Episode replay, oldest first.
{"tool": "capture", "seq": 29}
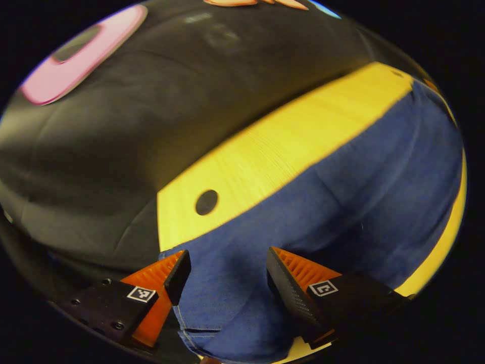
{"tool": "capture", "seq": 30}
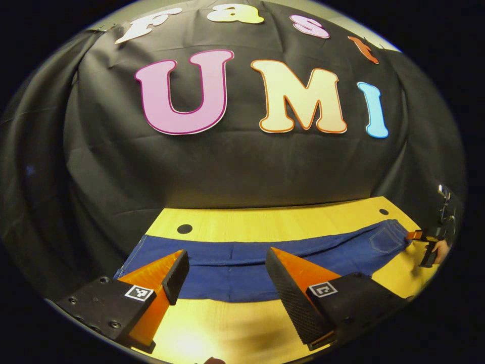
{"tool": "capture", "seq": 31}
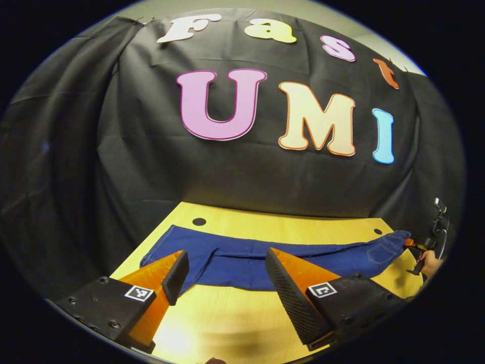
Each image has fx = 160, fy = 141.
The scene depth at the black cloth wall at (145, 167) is 0.599 m.
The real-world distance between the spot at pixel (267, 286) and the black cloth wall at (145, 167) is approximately 0.661 m.
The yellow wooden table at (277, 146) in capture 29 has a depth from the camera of 0.311 m.
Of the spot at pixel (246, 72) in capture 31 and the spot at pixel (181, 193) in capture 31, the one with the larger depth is the spot at pixel (181, 193) in capture 31.
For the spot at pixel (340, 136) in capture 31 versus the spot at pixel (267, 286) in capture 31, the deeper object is the spot at pixel (340, 136) in capture 31.
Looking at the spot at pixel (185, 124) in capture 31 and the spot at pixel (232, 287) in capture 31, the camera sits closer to the spot at pixel (232, 287) in capture 31.
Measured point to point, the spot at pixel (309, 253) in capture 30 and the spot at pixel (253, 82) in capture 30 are 0.473 m apart.
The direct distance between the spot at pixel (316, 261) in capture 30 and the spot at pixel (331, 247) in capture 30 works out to 0.066 m.
